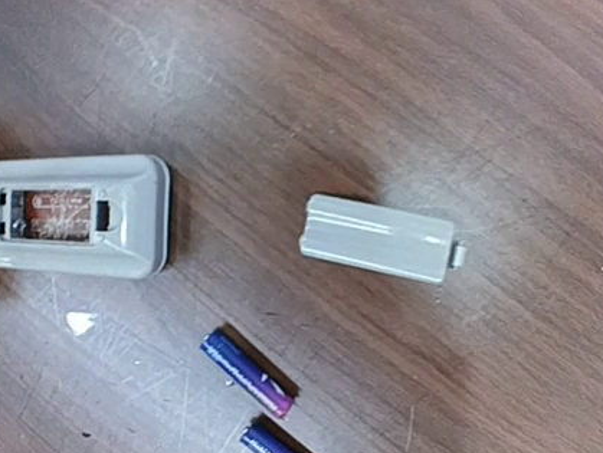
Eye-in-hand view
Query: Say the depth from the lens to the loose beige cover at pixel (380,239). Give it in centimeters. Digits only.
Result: 18.0
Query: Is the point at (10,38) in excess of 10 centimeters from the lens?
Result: Yes
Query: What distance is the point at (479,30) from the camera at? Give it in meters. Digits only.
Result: 0.178
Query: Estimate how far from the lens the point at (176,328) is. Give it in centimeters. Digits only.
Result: 19.9
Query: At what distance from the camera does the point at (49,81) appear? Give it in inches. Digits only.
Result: 8.2
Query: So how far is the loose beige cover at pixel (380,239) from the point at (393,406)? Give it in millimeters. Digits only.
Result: 68
